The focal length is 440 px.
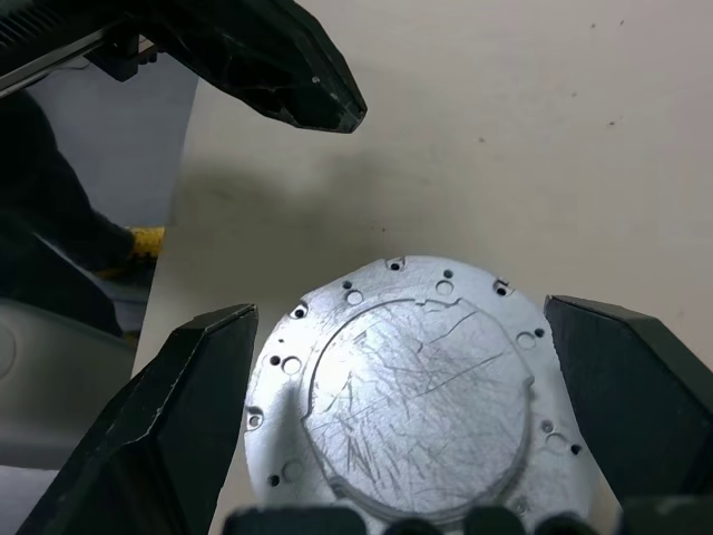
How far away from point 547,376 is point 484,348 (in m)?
0.02

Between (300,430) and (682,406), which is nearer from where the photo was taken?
(682,406)

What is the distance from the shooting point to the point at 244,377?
0.293 feet

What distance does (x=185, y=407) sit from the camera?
0.209 feet

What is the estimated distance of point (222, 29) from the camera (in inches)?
4.40

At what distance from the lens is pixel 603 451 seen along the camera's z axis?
7.8cm

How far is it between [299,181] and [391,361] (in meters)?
0.11

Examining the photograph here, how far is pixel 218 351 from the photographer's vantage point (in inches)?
3.05

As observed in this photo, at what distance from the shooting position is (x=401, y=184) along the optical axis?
0.637 ft

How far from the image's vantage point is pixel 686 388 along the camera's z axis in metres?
0.06

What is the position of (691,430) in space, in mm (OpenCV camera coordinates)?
(48, 23, 62)

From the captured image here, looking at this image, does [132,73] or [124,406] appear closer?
[124,406]

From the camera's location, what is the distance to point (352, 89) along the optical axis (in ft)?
0.41

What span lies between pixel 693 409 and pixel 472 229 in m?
0.12

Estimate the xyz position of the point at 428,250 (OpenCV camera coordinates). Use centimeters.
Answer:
(3.1, -0.7, 17.6)

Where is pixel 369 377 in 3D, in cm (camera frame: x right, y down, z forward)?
(0.5, 2.8, 11.4)

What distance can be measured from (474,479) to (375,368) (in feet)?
0.11

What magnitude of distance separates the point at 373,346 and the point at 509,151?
0.420ft

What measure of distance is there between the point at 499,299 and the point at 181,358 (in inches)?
3.52

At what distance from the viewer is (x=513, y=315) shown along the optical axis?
12.2 centimetres

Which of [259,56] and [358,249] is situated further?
[358,249]

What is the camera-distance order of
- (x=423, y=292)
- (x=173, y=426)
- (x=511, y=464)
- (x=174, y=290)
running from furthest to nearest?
1. (x=174, y=290)
2. (x=423, y=292)
3. (x=511, y=464)
4. (x=173, y=426)

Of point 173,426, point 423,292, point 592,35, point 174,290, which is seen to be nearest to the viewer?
point 173,426
